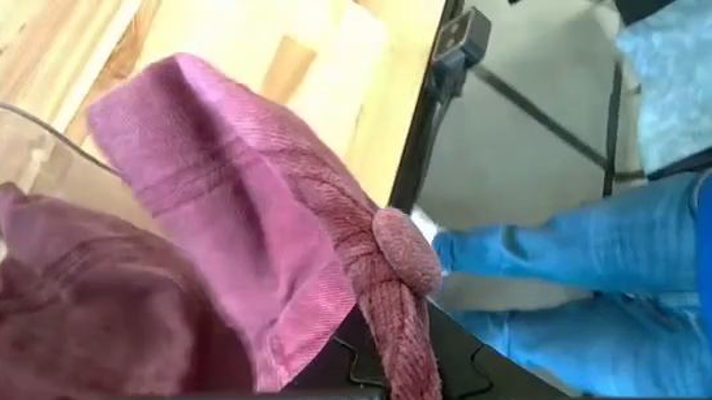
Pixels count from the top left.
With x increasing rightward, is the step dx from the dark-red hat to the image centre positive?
Yes
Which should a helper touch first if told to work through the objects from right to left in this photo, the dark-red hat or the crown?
The crown
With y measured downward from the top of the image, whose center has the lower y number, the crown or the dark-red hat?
The dark-red hat
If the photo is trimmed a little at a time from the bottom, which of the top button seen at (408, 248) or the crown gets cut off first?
The crown
